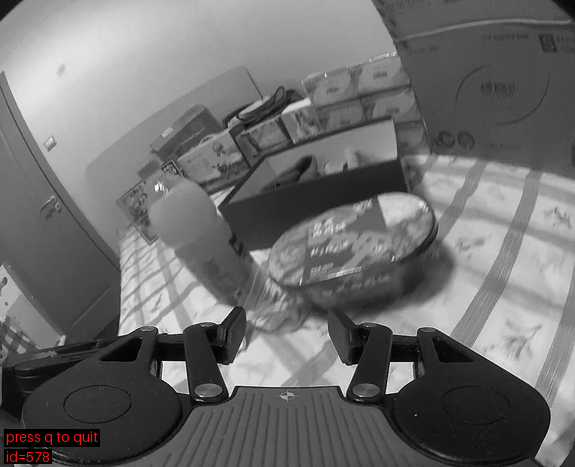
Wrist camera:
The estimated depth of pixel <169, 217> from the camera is 0.308 m.
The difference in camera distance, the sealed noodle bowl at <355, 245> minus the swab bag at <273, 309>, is -0.055 m.
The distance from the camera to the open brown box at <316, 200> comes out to 0.413 m.
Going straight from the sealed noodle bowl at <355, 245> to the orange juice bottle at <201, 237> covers 0.186 m.
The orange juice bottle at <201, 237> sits 0.326 m from the camera.
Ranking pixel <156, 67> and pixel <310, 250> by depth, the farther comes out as pixel <156, 67>.
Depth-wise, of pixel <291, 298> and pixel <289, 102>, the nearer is pixel <291, 298>.
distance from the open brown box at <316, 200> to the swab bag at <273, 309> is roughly 0.180 m
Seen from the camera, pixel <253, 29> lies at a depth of 1.282 m.
